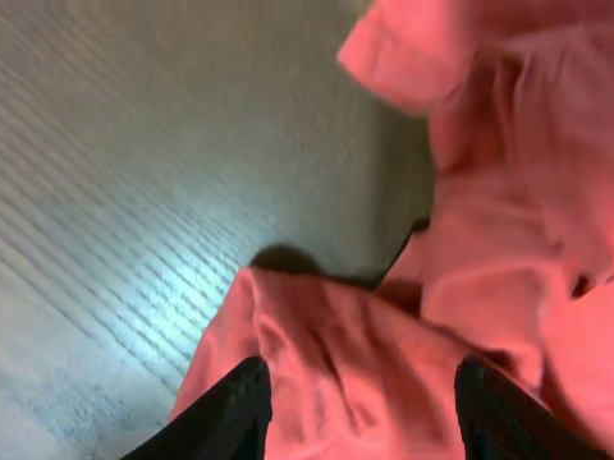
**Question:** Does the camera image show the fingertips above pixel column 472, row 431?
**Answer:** yes

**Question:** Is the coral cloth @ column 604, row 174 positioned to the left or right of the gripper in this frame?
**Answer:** right

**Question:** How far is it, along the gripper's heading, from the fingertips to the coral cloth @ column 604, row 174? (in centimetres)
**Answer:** around 8.1 cm

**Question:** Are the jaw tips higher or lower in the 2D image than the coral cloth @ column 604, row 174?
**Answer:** lower

